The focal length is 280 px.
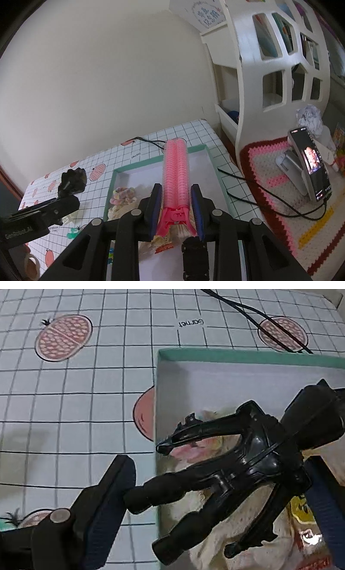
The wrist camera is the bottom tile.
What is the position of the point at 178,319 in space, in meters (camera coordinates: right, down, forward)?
(0.005, -0.122, 0.300)

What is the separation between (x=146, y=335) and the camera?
28.6 cm

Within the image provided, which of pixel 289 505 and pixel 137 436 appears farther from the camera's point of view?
pixel 137 436

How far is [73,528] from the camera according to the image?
0.252 feet

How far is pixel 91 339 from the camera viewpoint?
0.278m

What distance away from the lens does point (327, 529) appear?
80 mm

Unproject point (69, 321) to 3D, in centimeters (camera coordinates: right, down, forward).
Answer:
(-12.1, -11.6, 28.7)

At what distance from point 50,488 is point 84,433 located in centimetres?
5.5

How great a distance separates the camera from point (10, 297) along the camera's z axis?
0.300 m

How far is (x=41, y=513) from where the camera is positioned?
199 mm

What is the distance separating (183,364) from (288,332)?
0.461 feet

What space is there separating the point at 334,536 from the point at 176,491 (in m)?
0.056

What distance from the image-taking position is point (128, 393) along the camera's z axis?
0.253 meters

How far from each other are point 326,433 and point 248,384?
0.168 meters

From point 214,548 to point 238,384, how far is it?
15.6 centimetres

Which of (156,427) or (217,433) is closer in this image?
(217,433)

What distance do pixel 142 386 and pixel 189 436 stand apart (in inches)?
6.03

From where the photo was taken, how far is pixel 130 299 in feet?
1.018

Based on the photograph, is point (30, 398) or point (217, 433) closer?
point (217, 433)

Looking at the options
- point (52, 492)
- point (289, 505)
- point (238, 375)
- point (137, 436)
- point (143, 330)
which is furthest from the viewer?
point (143, 330)

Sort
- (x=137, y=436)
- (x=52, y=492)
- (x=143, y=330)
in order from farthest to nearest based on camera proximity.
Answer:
(x=143, y=330) > (x=137, y=436) > (x=52, y=492)

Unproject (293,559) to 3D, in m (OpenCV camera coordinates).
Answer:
(0.088, 0.105, 0.190)

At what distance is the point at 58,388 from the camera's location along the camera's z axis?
249mm
